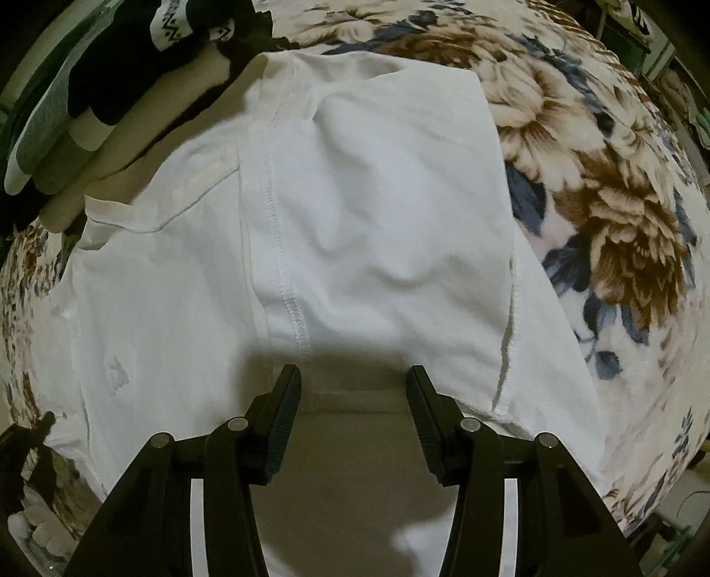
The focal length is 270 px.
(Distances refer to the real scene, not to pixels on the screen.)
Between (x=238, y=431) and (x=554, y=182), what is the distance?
7.67 inches

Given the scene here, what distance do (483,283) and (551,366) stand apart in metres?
0.06

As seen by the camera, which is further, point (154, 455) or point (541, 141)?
point (541, 141)

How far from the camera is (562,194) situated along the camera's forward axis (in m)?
0.12

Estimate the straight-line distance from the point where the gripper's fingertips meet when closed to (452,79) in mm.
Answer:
203

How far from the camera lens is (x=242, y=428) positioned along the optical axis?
0.07 metres

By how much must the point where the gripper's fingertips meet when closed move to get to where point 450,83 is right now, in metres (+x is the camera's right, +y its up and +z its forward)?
(0.067, 0.186, 0.003)

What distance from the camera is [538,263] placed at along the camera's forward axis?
11.6 cm

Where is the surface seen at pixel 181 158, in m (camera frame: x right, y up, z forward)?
(-0.128, 0.108, 0.155)

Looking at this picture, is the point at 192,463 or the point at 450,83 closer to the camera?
the point at 192,463

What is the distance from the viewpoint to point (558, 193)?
0.385 feet

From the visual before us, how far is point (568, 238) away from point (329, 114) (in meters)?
0.16

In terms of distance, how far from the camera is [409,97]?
0.13 metres

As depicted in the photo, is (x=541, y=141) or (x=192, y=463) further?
(x=541, y=141)

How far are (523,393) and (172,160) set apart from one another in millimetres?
274

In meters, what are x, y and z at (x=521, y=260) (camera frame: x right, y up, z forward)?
(0.086, 0.021, 0.117)

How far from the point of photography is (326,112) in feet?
0.45

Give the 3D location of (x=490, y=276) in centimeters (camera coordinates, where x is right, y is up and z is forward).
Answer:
(6.3, 1.2, 11.3)

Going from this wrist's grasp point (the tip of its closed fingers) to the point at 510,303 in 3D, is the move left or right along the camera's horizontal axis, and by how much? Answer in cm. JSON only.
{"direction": "right", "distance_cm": 7.3}

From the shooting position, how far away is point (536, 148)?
0.400ft

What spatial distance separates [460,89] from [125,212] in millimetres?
271

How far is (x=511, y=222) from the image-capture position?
0.12 metres

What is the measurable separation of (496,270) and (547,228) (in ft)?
0.15

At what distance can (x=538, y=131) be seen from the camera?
0.12 metres
